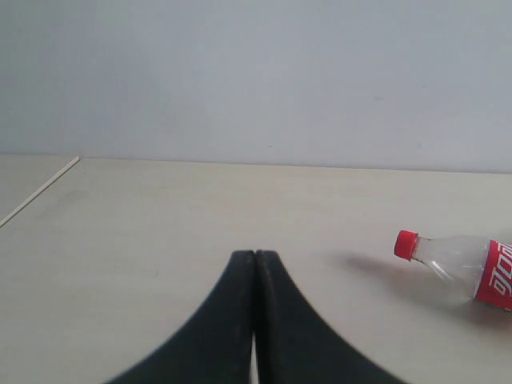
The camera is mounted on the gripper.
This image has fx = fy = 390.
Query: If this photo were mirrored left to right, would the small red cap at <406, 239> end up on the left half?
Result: yes
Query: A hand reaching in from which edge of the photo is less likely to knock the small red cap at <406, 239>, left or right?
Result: left
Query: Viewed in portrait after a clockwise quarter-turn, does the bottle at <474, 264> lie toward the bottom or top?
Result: bottom
